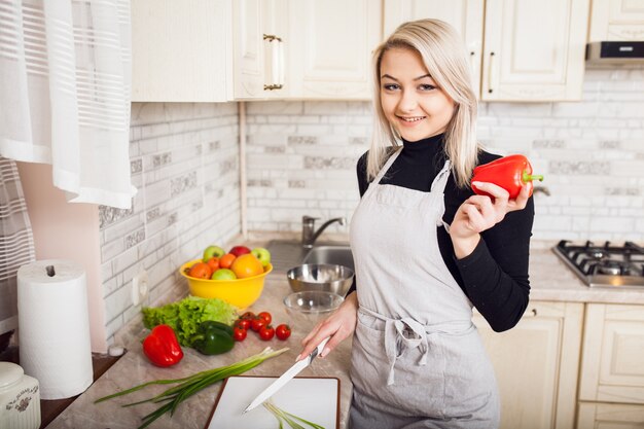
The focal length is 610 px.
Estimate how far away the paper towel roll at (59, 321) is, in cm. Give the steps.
Edges: (48, 259), (58, 399)
Actual size ≈ 31.8 cm
Size in the image = √((58 - 48)² + (399 - 259)²) = 140 px
Depth = focal length × actual size / size in the image = 610 × 31.8 / 140 = 138.6 cm
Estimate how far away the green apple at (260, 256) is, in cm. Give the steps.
Edges: (254, 247), (270, 263)
Actual size ≈ 8.2 cm
Size in the image = √((270 - 254)² + (263 - 247)²) = 23 px
Depth = focal length × actual size / size in the image = 610 × 8.2 / 23 = 217.5 cm
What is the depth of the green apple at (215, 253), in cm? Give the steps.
Edges: (202, 258), (226, 252)
Actual size ≈ 8.7 cm
Size in the image = √((226 - 202)² + (258 - 252)²) = 25 px
Depth = focal length × actual size / size in the image = 610 × 8.7 / 25 = 212.3 cm
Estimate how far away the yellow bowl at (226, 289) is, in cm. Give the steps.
Edges: (179, 268), (268, 274)
Actual size ≈ 28.9 cm
Size in the image = √((268 - 179)² + (274 - 268)²) = 89 px
Depth = focal length × actual size / size in the image = 610 × 28.9 / 89 = 198.1 cm
